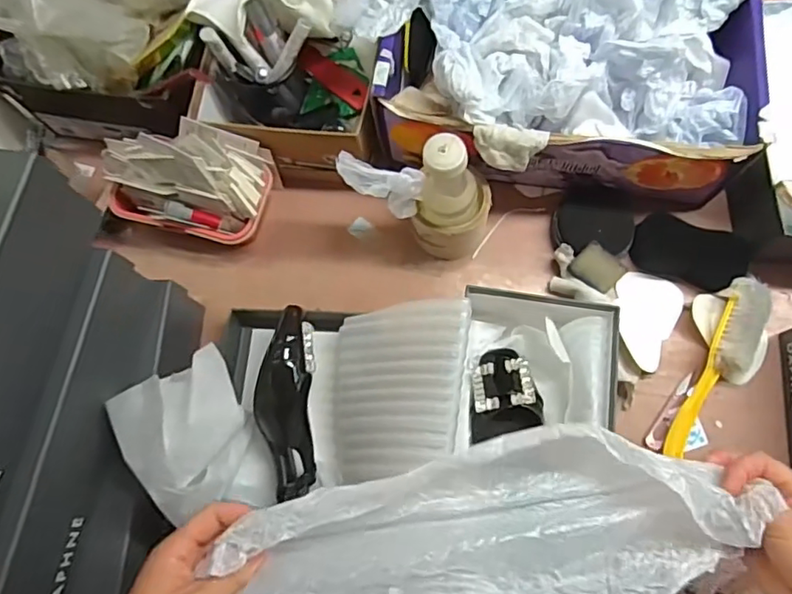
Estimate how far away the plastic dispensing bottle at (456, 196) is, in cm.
60.1
